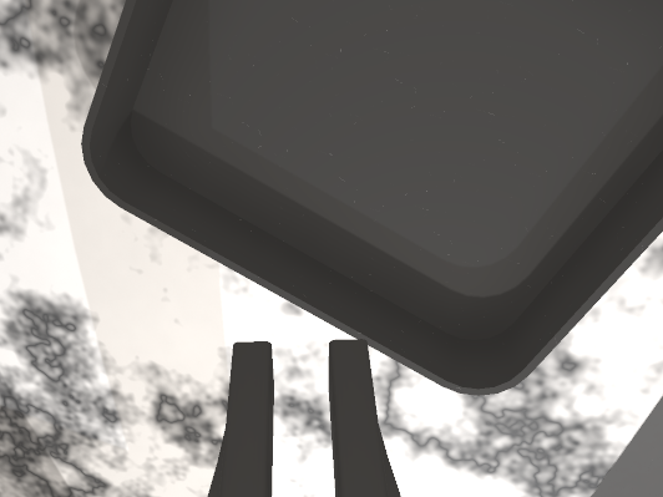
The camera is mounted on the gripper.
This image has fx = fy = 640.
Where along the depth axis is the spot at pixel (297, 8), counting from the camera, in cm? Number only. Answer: 32.6
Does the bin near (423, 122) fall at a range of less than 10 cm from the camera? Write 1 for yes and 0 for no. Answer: 0
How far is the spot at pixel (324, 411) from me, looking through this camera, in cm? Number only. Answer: 43.7
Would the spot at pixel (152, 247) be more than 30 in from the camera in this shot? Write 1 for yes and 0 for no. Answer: 0
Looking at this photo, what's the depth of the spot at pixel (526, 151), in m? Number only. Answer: 0.339
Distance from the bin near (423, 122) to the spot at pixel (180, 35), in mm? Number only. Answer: 136
